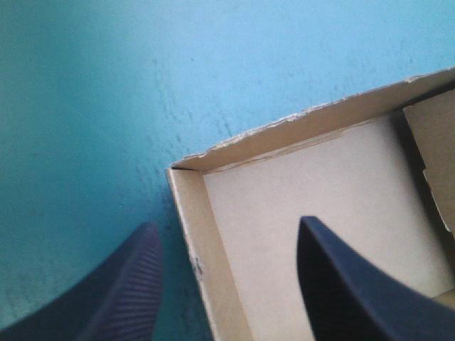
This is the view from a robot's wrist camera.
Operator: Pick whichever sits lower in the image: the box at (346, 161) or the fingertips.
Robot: The fingertips.
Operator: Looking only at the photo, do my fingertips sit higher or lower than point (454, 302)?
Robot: Higher.
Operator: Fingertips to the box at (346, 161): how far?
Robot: 25.1 cm.
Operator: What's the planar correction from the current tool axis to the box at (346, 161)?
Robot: Right 11.8 cm and down 5.7 cm.
